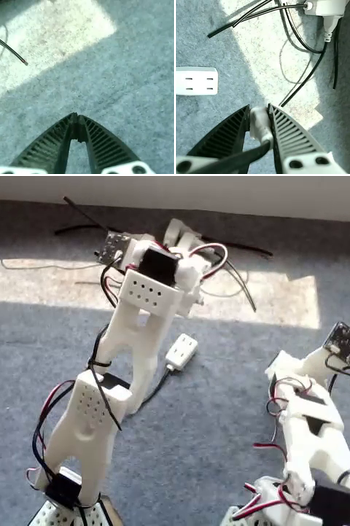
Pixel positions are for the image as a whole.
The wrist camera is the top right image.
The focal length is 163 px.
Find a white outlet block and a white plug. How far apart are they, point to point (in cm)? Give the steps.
White outlet block: at (194, 81), depth ≈ 19.9 cm
White plug: at (258, 125), depth ≈ 11.5 cm
Difference in the image plane ≈ 8.7 cm
Depth difference = 19.9 − 11.5 = 8.4 cm
Total distance = √(difference in the image plane² + depth difference²) = √(8.7² + 8.4²) = 12.1 cm
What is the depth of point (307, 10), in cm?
25.8
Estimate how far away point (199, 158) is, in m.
0.074
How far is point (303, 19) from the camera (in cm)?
27.5
